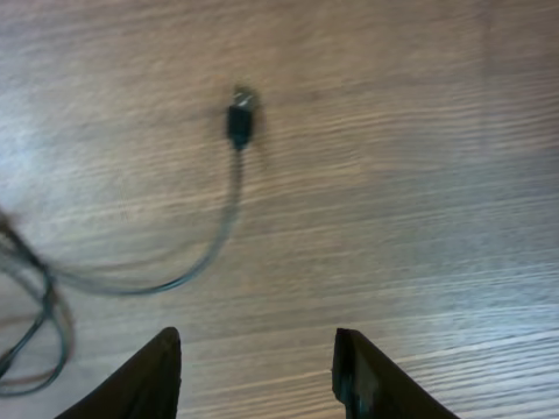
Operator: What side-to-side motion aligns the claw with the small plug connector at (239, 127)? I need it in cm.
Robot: 1.4 centimeters to the left
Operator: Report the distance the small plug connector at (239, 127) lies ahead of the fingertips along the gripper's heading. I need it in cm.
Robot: 13.8 centimeters
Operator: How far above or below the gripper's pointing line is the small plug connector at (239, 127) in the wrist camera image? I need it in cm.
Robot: 2.5 centimeters up
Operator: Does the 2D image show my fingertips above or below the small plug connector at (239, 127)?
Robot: below
